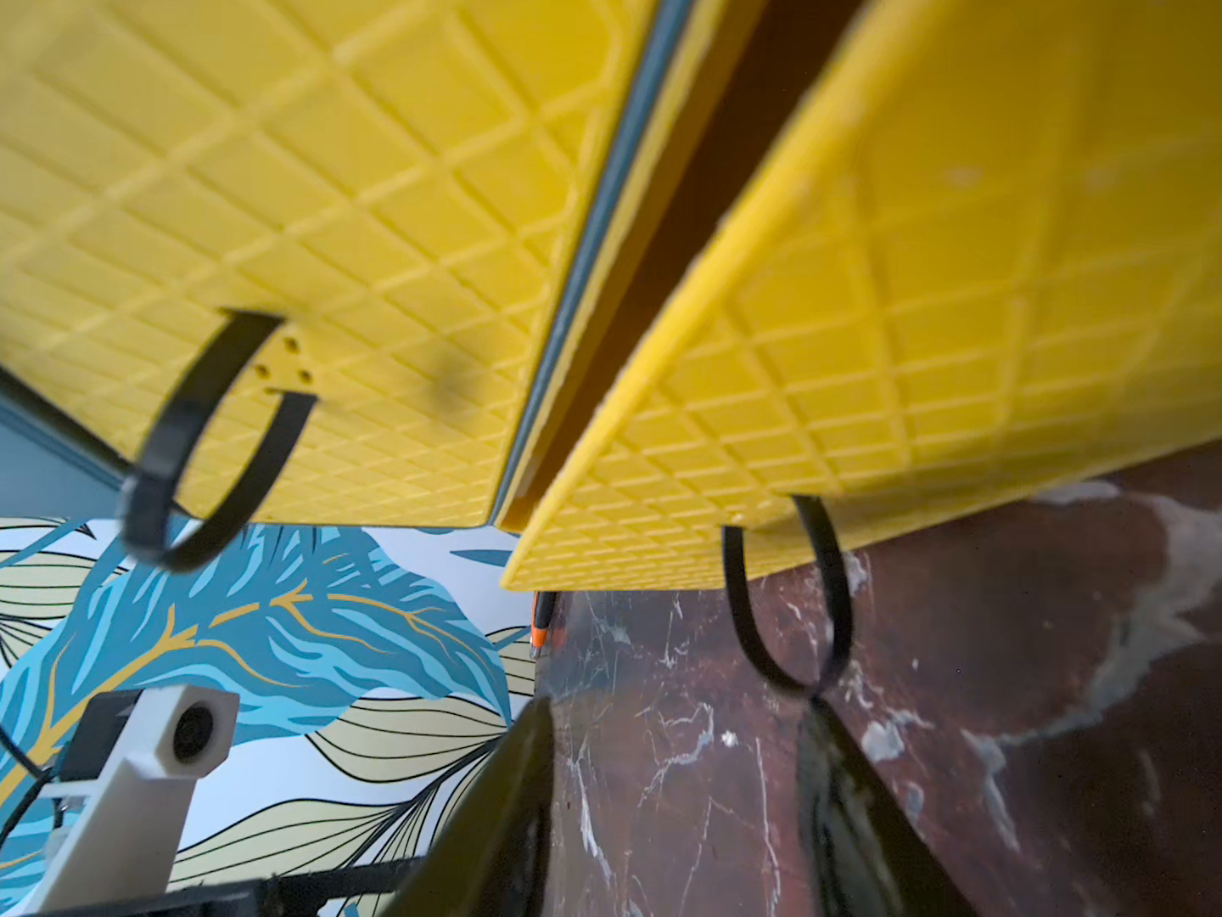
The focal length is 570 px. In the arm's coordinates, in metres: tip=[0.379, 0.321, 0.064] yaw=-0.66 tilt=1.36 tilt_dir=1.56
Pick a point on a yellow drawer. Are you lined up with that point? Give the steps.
Yellow drawer: at (1118, 210)
Where the gripper would land if lowered vertically: (922, 722)
Error right in the picture ~ 0.081 m
Error up in the picture ~ 0.035 m
Picture right, in the arm's axes = (cos(yaw), sin(yaw)) = (cos(-0.66), sin(-0.66)) = (0.790, -0.613)
Picture up, in the arm's axes = (-sin(yaw), cos(yaw)) = (0.613, 0.790)
Move = error right * picture right + error up * picture up = 0.081 * (0.790, -0.613) + 0.035 * (0.613, 0.790) = (0.085, -0.022) m
Target = tip + move = (0.379, 0.321) + (0.085, -0.022) = (0.464, 0.299) m
Distance to move = sqrt(0.085**2 + (-0.022)**2) = 0.088 m
Lined up (within 0.02 m)? 0.088 >= 0.02, so no
